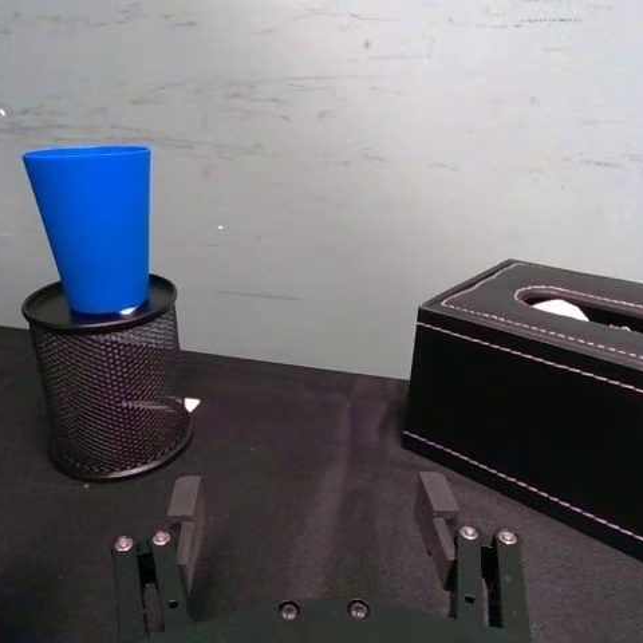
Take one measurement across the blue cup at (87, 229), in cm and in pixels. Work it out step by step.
True span: about 5.0 cm
Opposite edges: (46, 229), (148, 229)
Span in pixels = 148 - 46 = 102 px
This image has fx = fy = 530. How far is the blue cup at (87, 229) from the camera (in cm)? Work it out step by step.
Distance = focal length * true span / span in pixels = 530 * 5.0 / 102 = 26.0 cm
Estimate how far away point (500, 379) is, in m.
0.27
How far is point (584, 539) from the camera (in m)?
0.26
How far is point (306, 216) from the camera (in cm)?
65.7
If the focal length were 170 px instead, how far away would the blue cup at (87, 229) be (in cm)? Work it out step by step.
Distance = focal length * true span / span in pixels = 170 * 5.0 / 102 = 8.3 cm
